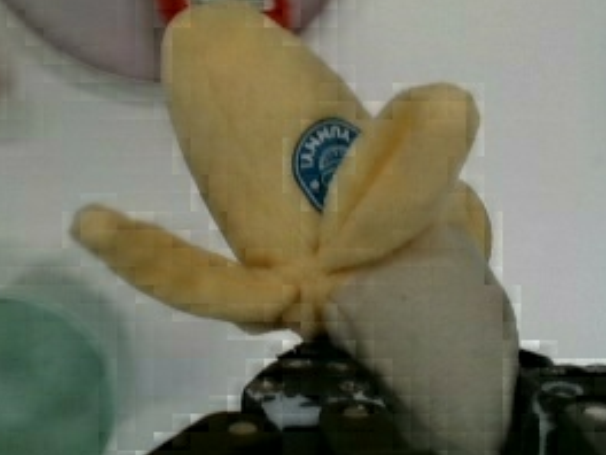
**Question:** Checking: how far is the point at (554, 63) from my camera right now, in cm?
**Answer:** 46.0

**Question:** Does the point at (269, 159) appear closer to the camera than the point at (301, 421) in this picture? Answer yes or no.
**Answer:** no

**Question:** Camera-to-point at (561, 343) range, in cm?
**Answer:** 45.3

